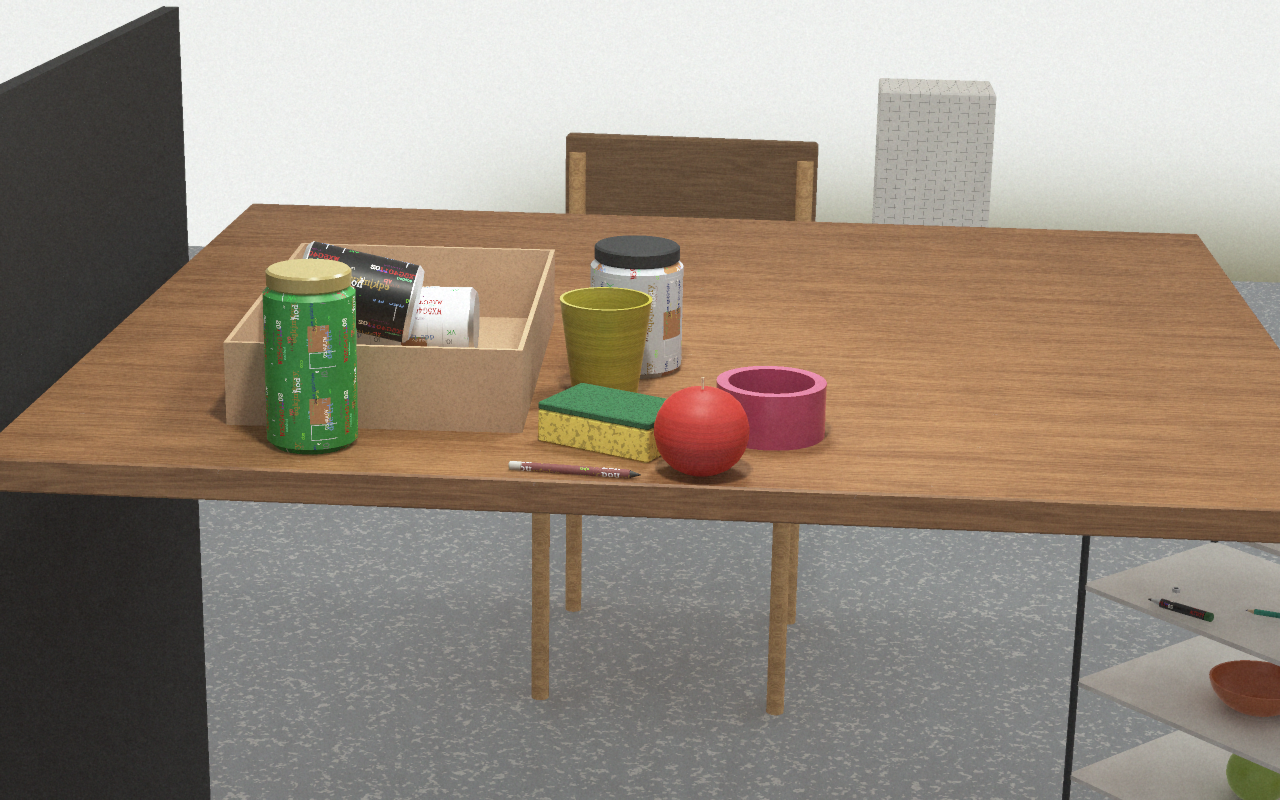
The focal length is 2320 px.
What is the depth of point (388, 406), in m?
2.021
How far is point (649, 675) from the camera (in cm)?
383.6
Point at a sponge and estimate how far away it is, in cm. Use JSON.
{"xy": [601, 421], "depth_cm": 196.3}
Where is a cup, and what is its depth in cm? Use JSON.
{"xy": [605, 335], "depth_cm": 207.6}
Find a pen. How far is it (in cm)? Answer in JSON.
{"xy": [572, 469], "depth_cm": 191.4}
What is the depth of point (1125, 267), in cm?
265.5
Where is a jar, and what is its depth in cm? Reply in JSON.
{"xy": [310, 356], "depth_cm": 192.5}
